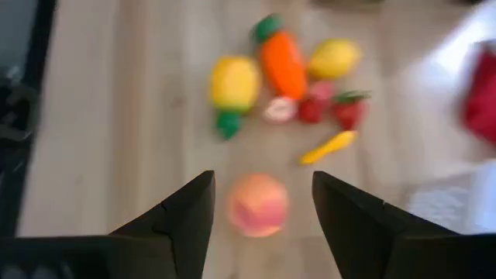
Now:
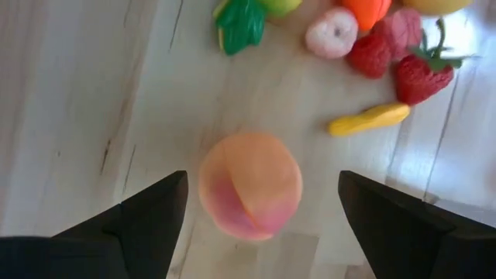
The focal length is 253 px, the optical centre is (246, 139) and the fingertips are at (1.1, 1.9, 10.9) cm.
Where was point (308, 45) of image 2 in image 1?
[266, 120]
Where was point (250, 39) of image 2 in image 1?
[234, 128]
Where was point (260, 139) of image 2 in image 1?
[254, 176]
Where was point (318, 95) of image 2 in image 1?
[287, 144]
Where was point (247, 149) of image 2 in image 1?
[248, 183]
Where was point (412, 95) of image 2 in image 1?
[349, 123]
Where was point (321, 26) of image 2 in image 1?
[270, 109]
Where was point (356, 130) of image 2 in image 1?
[318, 155]
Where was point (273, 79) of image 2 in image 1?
[256, 145]
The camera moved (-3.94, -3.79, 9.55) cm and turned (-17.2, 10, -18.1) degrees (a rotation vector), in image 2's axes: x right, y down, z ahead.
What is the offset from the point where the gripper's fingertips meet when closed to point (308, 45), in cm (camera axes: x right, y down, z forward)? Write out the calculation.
Same point in image 1: (266, 120)
Lens distortion: small
With the camera's turn undone = (266, 120) rotated by (17.2, -10, 18.1) degrees = (240, 41)
Parallax in x = 240 - 308 = -68 px
Pixels from centre = 240 - 246 = -6 px
Depth = (focal length × move right - pixels from centre × move ahead) / parallax = (253 × (-3.94) - (-6) × 9.55) / (-68) = (-996.82 - (-57.3)) / (-68) = -939.52 / (-68) = 13.8 cm
Right of the camera = (x - centre x) × depth / focal length = (308 - 246) × 13.8 / 253 = 3.4 cm
Down from the camera = (y - centre y) × depth / focal length = (45 - 139) × 13.8 / 253 = -5.1 cm
Offset = (right, down, depth) - fingertips = (3.4, -5.1, 13.8) - (1.1, 1.9, 10.9) = (2.3, -7.0, 2.9) cm
Between the fingers? no
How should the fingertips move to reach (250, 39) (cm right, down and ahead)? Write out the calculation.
Same point in image 1: (234, 128)
Lens distortion: small
With the camera's turn undone = (234, 128) rotated by (17.2, -10, 18.1) degrees = (204, 37)
Parallax in x = 204 - 250 = -46 px
Pixels from centre = 204 - 246 = -42 px
Depth = (focal length × move right - pixels from centre × move ahead) / parallax = (253 × (-3.94) - (-42) × 9.55) / (-46) = (-996.82 - (-401.1)) / (-46) = -595.72 / (-46) = 13.0 cm
Right of the camera = (x - centre x) × depth / focal length = (250 - 246) × 13.0 / 253 = 0.2 cm
Down from the camera = (y - centre y) × depth / focal length = (39 - 139) × 13.0 / 253 = -5.1 cm
Offset = (right, down, depth) - fingertips = (0.2, -5.1, 13.0) - (1.1, 1.9, 10.9) = (-0.9, -7.0, 2.1) cm
Between the fingers? no
